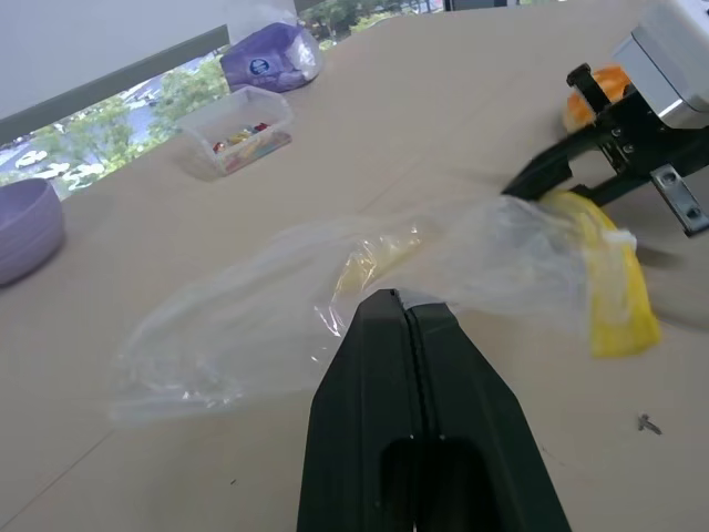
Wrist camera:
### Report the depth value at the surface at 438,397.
6.2 cm.

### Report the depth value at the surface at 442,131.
40.6 cm.

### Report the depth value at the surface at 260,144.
47.4 cm.

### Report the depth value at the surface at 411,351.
7.1 cm.

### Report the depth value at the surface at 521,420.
6.3 cm.

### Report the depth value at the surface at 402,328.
7.5 cm.

